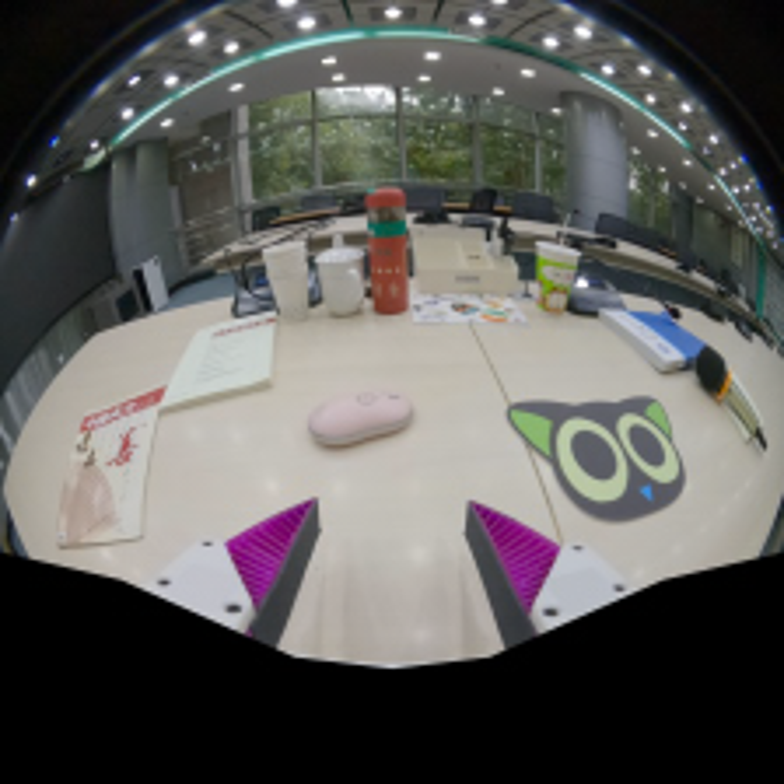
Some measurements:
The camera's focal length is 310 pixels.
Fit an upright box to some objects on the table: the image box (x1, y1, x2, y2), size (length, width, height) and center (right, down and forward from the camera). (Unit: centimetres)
pink computer mouse: [308, 392, 413, 444]; [9.9, 3.9, 3.0]; [-2.9, 2.9, 29.7] cm

